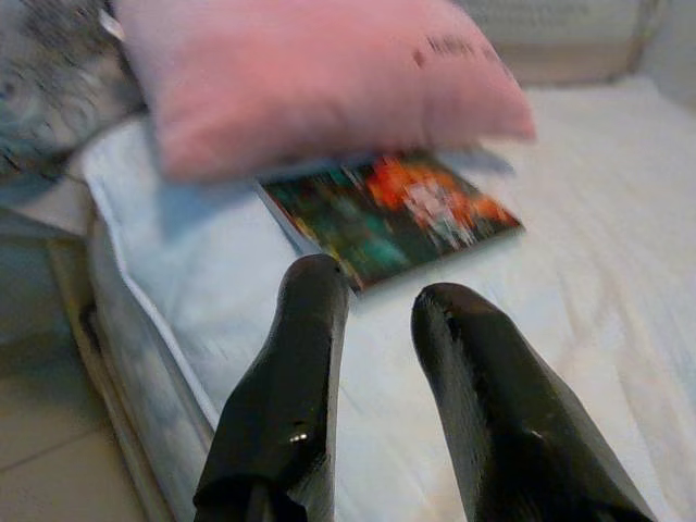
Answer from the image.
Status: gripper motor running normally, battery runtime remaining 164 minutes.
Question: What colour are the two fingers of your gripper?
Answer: Black

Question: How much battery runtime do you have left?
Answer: I have 164 minutes of battery runtime left.

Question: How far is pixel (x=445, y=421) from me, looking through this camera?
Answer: 3.5 inches.

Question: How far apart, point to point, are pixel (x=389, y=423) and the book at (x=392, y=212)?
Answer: 7.2 inches.

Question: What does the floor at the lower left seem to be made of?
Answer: Pale tiles

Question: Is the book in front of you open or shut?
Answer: The book is shut.

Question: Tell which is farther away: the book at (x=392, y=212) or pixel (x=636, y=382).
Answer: The book at (x=392, y=212).

